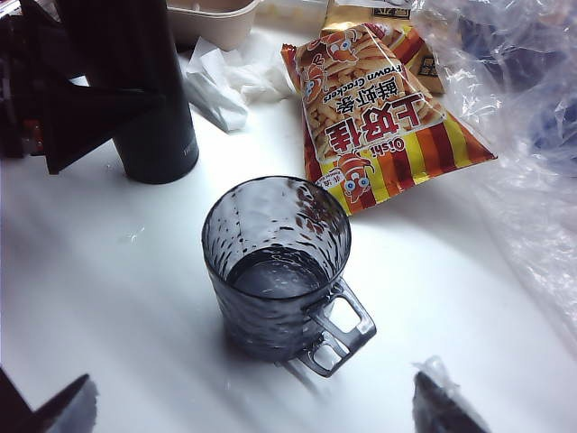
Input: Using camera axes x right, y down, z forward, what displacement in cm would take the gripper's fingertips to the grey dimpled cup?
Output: (-0.2, -2.6, 17.7)
